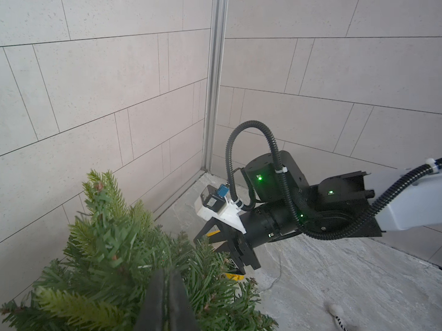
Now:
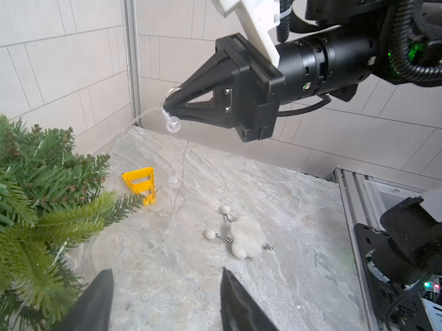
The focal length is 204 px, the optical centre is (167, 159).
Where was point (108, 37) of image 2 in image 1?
[194, 91]
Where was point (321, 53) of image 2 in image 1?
moved
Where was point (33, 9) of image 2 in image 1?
[139, 77]
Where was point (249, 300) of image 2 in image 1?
on the gripper
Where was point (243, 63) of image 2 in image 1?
moved
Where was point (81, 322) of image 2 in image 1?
on the gripper
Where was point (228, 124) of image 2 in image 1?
moved
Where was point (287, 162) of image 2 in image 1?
[406, 242]
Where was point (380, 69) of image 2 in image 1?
moved
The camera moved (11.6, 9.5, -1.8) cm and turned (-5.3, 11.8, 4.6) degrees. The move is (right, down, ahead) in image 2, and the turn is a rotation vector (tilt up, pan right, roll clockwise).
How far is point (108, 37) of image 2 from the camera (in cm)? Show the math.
In image 1: (194, 91)
Lens distortion: small, but non-square pixels can throw off triangulation
Depth by eye: about 61.9 cm
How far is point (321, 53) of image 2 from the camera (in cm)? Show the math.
In image 1: it moved, so can't triangulate
Depth by eye: about 18.5 cm
